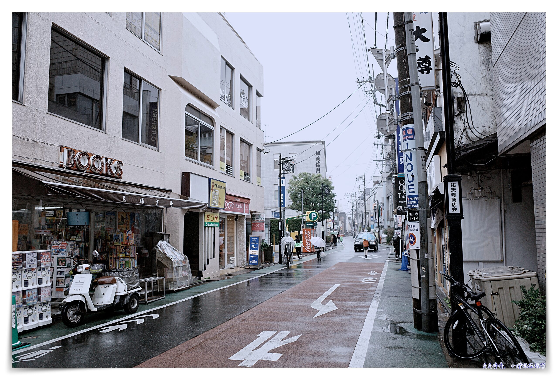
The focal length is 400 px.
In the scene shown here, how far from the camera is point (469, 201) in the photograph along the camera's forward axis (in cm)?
1043

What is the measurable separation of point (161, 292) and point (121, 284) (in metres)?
3.63

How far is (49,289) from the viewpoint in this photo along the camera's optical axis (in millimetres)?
8992

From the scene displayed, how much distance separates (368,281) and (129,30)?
13.1 m

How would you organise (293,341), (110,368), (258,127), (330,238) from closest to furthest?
(110,368), (293,341), (258,127), (330,238)

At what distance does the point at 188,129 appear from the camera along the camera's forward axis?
17812mm

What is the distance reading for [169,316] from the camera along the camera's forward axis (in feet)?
32.4

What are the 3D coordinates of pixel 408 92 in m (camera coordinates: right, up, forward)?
(2.76, 2.08, 8.49)

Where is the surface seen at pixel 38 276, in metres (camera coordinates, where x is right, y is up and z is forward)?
(-5.29, -1.90, 8.76)

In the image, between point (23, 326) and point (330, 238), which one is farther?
point (330, 238)

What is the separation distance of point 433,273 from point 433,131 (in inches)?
267

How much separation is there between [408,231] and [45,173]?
838 centimetres

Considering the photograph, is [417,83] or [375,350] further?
[417,83]

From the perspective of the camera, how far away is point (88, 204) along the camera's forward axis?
11.8 m

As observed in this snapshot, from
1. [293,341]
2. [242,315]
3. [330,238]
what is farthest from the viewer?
[330,238]

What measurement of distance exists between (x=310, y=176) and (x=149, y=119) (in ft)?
134

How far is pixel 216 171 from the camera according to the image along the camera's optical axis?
20.2 meters

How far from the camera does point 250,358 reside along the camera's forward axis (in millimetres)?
6379

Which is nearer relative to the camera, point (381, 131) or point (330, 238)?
point (381, 131)

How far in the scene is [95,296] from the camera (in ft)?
31.5

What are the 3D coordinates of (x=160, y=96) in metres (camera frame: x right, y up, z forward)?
(-4.66, 3.69, 15.73)

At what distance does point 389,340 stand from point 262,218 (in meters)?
19.4

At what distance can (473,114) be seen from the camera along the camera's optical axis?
11094 millimetres
